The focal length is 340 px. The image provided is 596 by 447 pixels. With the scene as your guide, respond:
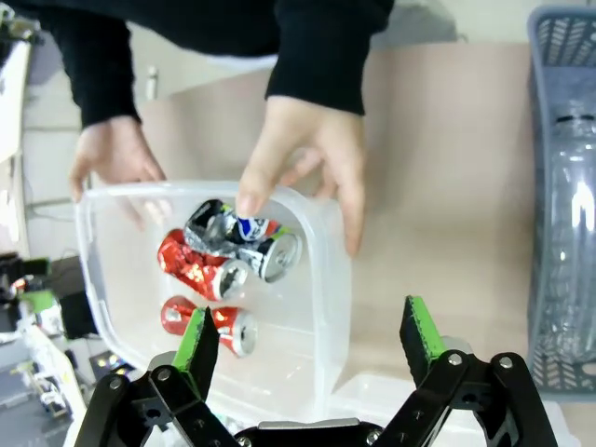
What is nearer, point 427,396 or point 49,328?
point 427,396

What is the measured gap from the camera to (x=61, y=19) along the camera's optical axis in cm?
31.8

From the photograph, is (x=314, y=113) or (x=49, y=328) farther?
(x=49, y=328)

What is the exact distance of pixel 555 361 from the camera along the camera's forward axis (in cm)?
23.7

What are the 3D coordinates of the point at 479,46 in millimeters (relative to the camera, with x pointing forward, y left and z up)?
(290, -194, 199)

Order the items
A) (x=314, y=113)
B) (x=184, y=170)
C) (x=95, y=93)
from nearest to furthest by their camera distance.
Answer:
(x=314, y=113), (x=95, y=93), (x=184, y=170)

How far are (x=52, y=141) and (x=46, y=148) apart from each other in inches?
3.62

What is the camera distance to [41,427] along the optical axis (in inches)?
91.77

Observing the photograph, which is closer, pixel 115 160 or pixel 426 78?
pixel 426 78

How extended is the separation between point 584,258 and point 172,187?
0.420 m

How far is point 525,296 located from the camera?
306mm

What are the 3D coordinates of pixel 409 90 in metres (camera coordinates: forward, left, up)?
(0.340, -0.122, 0.155)

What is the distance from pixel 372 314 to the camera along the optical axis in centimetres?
40.3

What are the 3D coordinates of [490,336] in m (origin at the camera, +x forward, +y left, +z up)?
(0.331, -0.218, -0.121)

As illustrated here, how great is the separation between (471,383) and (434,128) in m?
0.303

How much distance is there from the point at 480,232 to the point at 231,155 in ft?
1.148

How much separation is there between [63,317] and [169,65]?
1.477 meters

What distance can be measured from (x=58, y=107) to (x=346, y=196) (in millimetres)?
3236

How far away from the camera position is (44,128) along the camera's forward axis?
2341 millimetres

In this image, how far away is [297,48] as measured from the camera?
0.219 meters

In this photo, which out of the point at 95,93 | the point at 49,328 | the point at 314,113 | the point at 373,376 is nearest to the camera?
the point at 314,113

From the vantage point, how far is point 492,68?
0.946ft

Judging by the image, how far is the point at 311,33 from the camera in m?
0.216
